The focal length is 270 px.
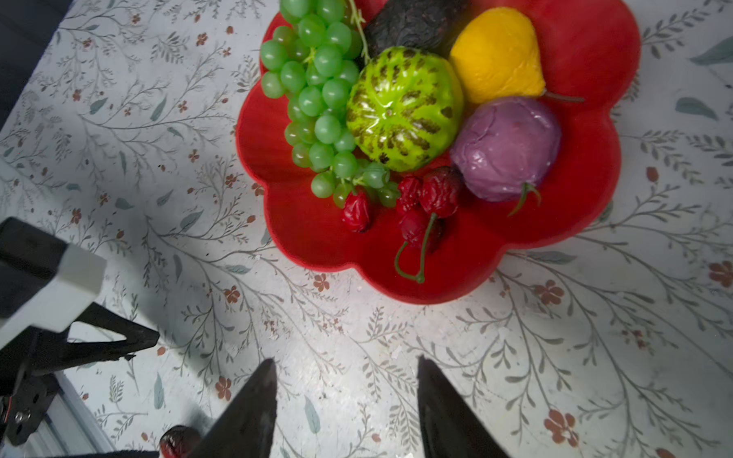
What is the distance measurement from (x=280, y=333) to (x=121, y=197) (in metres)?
0.25

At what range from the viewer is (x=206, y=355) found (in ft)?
0.80

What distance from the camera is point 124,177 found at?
29.7 centimetres

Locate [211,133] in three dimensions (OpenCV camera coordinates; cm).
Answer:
(-16.5, -9.6, 27.7)

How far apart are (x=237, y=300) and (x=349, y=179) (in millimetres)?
146

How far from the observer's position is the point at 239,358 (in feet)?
0.77

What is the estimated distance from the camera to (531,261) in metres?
0.20

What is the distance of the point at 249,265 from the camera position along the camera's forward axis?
0.806 ft

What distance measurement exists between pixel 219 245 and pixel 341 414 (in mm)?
174

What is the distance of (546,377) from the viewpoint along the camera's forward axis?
0.611 ft

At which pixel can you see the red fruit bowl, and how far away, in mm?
(585,43), 171 mm

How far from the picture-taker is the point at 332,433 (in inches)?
8.28

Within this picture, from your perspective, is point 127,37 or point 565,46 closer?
point 565,46

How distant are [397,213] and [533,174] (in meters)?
0.09

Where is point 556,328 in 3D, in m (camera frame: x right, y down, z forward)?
(0.123, 0.060, 0.188)

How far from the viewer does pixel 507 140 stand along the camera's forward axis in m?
0.15

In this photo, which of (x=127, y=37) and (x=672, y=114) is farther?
(x=127, y=37)

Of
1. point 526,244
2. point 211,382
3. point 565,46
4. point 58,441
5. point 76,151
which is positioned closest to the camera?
point 526,244
